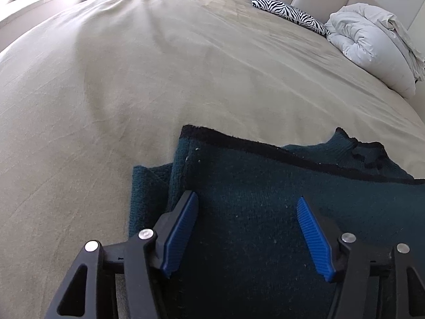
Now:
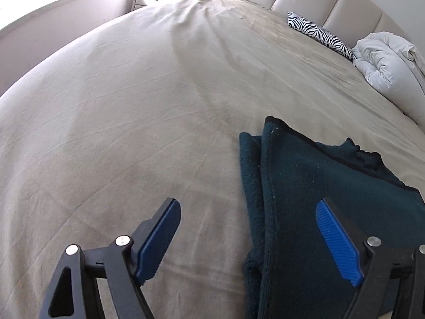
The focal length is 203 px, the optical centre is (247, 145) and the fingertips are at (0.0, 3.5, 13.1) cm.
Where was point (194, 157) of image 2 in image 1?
[53, 225]
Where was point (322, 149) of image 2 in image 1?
[298, 159]
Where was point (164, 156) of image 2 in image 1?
[16, 223]
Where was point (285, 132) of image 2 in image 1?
[218, 149]
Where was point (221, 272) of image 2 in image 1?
out of view
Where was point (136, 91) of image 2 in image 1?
[11, 113]
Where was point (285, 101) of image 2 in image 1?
[237, 85]
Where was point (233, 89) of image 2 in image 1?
[150, 79]
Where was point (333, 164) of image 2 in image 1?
[320, 178]
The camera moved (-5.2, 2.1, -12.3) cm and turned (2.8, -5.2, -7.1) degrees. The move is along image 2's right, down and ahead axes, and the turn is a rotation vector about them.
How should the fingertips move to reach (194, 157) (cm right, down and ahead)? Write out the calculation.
Match in image 1: (53, 225)
Lens distortion: too large to triangulate
Estimated depth: about 19.7 cm
Right of the camera = (x - centre x) * depth / focal length = (194 - 247) * 19.7 / 203 = -5.1 cm
Down from the camera = (y - centre y) * depth / focal length = (157 - 145) * 19.7 / 203 = 1.2 cm
Offset = (right, down, depth) - fingertips = (-5.1, 1.2, 19.7) - (0.0, 3.5, 13.1) = (-5.1, -2.3, 6.6) cm
Is that point where the fingertips would close? no
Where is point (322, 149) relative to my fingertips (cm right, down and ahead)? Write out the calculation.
Match in image 1: (298, 159)
Lens distortion: small
Without the rotation = (298, 159) rotated by (-2.8, 5.2, 7.1) degrees = (316, 177)
Parallax in y = 177 - 149 = 28 px
Pixels from centre = 177 - 145 = 32 px
Depth = (focal length * move down - pixels from centre * move ahead) / parallax = (203 * 2.1 - 32 * (-12.3)) / 28 = (426.3 - (-393.6)) / 28 = 819.9 / 28 = 29.3 cm
Right of the camera: about 11.4 cm
Down from the camera: about 0.7 cm
Offset = (right, down, depth) - fingertips = (11.4, 0.7, 29.3) - (0.0, 3.5, 13.1) = (11.4, -2.8, 16.2) cm
Is that point where the fingertips would close? no
